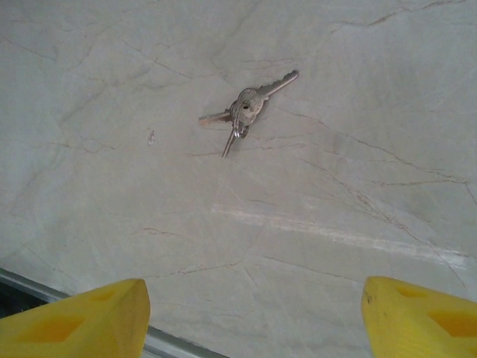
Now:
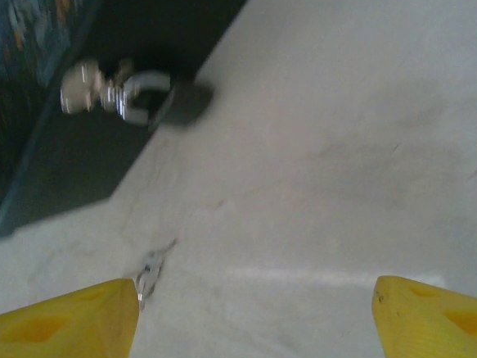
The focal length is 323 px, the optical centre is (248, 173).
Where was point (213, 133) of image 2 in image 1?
out of view
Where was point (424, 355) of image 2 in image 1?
on the gripper
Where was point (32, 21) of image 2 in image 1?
out of view
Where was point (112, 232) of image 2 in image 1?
[199, 58]
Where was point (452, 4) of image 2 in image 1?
out of view
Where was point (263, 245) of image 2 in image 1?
[428, 83]
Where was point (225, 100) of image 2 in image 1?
out of view
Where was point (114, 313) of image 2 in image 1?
on the gripper
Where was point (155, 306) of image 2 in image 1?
[236, 160]
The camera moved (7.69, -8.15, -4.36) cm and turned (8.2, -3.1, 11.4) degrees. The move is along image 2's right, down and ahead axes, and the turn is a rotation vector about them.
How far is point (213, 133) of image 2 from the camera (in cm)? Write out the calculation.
Match in image 1: out of view, so can't triangulate
Depth by eye ~ 19.5 cm
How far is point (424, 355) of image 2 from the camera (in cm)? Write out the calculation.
Match in image 1: it moves with the camera, so can't triangulate
Depth by eye ~ 6.7 cm
